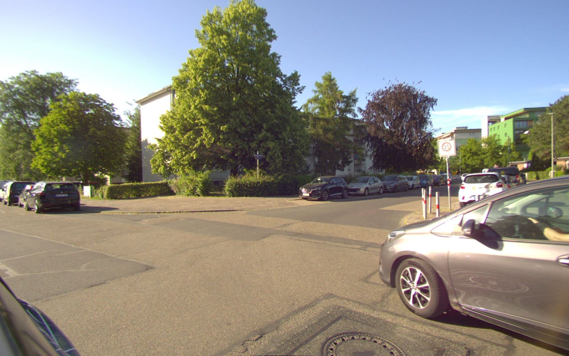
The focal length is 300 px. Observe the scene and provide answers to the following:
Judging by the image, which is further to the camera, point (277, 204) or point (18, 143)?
point (18, 143)

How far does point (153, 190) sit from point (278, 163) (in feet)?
35.2

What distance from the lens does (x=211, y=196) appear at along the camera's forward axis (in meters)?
21.8

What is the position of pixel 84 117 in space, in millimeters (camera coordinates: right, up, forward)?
(-20816, 6162, 31492)

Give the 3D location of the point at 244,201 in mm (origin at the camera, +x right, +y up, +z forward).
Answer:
(-2100, -1446, 17627)

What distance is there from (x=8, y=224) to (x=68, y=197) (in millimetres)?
4609

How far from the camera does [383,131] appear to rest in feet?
192

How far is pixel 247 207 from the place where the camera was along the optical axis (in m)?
14.5

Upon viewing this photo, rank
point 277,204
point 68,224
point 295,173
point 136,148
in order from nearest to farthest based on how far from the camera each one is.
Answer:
point 68,224
point 277,204
point 295,173
point 136,148

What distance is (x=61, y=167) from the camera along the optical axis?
98.7 feet

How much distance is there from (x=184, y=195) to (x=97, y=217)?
1059 cm

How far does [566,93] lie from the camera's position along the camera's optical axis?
42332 millimetres

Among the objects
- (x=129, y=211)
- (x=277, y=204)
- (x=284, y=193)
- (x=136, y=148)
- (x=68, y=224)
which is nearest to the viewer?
(x=68, y=224)

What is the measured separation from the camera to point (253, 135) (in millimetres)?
25302

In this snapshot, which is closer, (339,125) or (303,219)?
(303,219)

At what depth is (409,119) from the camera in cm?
5777

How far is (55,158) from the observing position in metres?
29.4

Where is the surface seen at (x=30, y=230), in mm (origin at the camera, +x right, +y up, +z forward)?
(-7688, -1592, 9114)

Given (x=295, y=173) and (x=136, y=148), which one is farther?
(x=136, y=148)

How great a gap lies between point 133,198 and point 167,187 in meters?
3.20

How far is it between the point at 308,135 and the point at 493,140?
2960 inches

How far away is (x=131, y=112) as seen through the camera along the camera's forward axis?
197 ft

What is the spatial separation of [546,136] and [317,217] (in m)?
48.8
